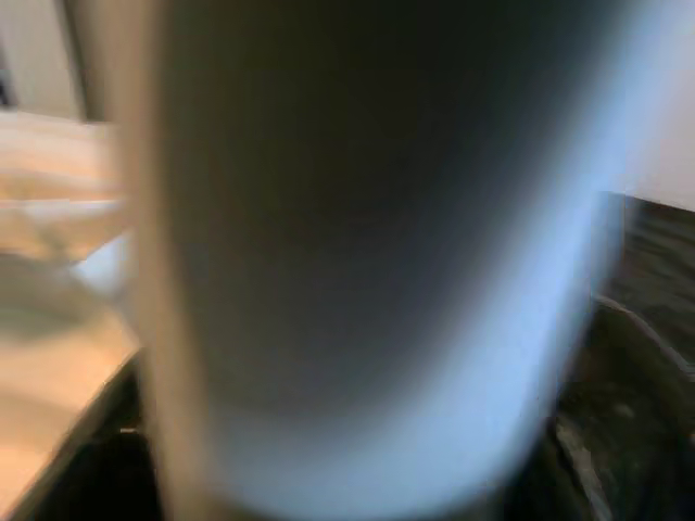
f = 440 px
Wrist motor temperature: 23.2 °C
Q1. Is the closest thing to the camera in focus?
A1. No, it's badly blurred.

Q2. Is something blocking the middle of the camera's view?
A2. Yes, it is.

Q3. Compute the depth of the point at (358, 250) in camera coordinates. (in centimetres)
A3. 4.9 centimeters, roughly.

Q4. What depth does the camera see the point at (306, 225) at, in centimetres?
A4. The depth is 4.7 centimeters.

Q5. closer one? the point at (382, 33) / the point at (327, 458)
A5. Pretty sure it's the point at (382, 33).

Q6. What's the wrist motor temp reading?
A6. The wrist motor is at 23.2 °C.

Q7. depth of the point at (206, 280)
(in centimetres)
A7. Close to 5.1 centimeters.

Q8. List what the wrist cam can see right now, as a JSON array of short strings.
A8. ["large blurry grey tapered object", "crumpled pale material", "dark surface", "pale wall"]

